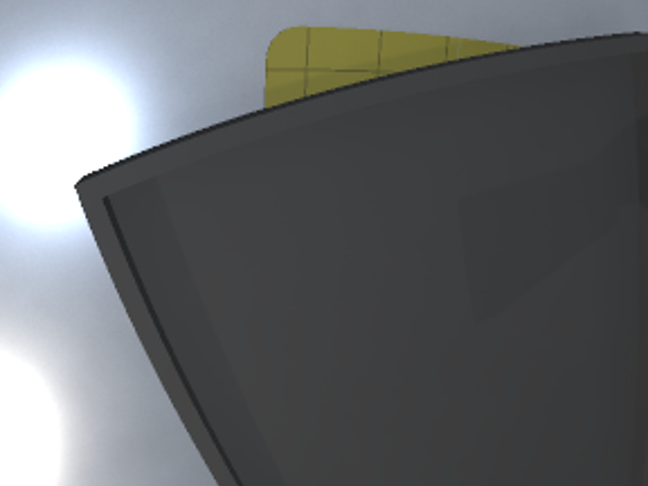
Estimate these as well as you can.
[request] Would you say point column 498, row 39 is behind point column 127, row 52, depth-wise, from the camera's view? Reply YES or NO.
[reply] YES.
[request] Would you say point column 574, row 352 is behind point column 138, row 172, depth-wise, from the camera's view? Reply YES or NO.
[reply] YES.
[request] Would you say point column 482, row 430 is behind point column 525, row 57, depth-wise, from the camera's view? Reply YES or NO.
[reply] YES.
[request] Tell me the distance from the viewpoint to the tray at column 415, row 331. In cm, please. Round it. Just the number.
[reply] 21
